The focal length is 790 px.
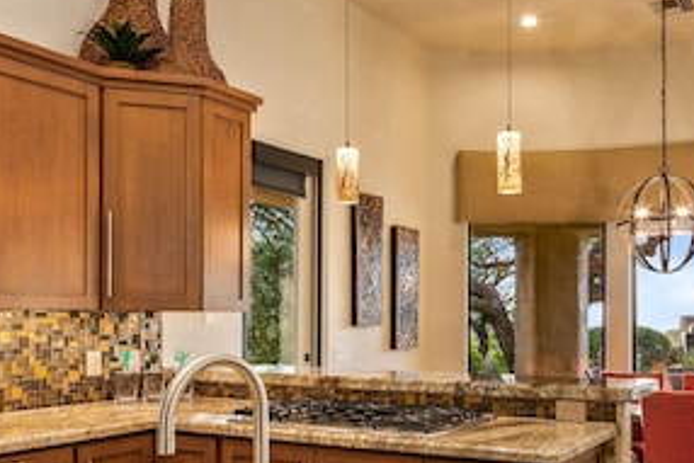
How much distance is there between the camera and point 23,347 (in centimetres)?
357

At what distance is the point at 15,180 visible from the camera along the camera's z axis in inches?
127

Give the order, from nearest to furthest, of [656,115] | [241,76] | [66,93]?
1. [66,93]
2. [241,76]
3. [656,115]

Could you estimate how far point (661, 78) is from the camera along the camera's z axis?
20.0 ft

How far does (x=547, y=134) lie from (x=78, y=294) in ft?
13.8

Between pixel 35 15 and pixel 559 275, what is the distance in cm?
426

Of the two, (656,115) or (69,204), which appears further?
(656,115)

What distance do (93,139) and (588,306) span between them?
4.22 meters

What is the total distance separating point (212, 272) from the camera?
377 centimetres

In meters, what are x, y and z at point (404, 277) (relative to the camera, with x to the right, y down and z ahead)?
(0.45, 0.36, 6.02)

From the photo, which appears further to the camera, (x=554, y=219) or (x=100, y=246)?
(x=554, y=219)

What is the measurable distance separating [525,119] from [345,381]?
145 inches

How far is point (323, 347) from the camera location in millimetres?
5201

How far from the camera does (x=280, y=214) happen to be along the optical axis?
203 inches

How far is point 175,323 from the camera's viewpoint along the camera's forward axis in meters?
4.20

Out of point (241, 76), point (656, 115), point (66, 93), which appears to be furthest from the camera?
point (656, 115)

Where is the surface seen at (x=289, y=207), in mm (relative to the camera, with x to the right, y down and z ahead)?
(-342, -138, 5218)

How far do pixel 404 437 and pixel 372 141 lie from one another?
350cm

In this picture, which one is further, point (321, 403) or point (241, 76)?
point (241, 76)

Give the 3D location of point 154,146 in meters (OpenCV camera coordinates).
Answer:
(-0.81, -0.35, 3.64)

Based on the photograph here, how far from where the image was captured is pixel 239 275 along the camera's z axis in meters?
3.97

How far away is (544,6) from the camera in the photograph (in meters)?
5.66

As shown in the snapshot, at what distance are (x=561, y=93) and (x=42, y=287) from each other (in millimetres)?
4543
